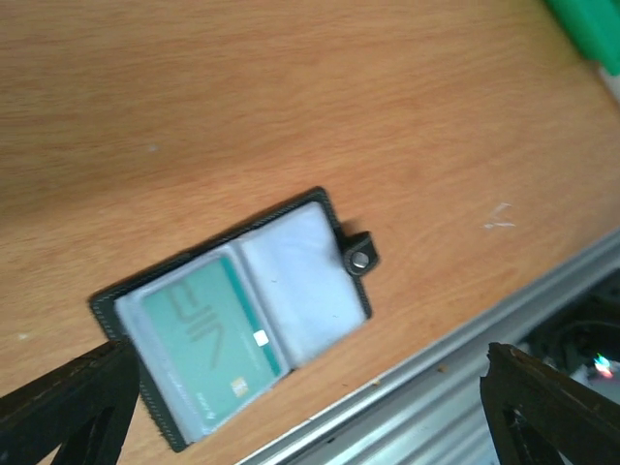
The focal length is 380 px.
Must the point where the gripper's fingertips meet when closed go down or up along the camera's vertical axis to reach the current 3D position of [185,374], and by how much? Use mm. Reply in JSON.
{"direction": "down", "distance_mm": 47}

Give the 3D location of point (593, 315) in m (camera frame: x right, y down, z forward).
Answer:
(0.302, 0.090, 0.396)

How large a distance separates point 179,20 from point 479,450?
0.42m

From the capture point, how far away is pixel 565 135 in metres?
0.40

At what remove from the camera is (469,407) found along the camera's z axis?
33.9 cm

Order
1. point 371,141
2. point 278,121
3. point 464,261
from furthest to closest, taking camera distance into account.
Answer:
1. point 464,261
2. point 371,141
3. point 278,121

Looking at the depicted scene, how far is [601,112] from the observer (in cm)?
43.2

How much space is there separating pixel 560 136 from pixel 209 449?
43.4 centimetres

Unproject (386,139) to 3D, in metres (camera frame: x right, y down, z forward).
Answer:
(0.060, -0.068, 0.286)

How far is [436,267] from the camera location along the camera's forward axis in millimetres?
316

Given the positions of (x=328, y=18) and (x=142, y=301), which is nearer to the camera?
(x=142, y=301)

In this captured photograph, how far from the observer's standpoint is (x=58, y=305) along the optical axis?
191 millimetres

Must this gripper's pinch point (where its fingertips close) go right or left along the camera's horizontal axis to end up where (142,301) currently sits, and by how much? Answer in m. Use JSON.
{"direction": "left", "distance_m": 0.088}

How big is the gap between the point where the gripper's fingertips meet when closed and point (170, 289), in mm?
136

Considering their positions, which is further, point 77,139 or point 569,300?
point 569,300

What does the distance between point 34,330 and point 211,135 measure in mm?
138

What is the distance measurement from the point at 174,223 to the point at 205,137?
2.12 inches

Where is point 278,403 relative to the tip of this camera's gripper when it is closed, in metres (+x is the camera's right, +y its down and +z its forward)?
(-0.020, 0.082, 0.156)

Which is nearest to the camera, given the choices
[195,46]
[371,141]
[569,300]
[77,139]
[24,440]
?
[24,440]

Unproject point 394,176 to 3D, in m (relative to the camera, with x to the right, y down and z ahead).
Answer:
(0.067, -0.041, 0.291)

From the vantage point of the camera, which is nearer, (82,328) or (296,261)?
(82,328)

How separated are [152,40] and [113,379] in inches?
7.49

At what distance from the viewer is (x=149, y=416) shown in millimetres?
213

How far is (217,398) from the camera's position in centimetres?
21.9

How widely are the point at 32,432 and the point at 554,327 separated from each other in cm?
44.5

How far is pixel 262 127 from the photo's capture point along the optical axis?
0.24 m

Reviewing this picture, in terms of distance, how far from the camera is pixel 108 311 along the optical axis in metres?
0.20
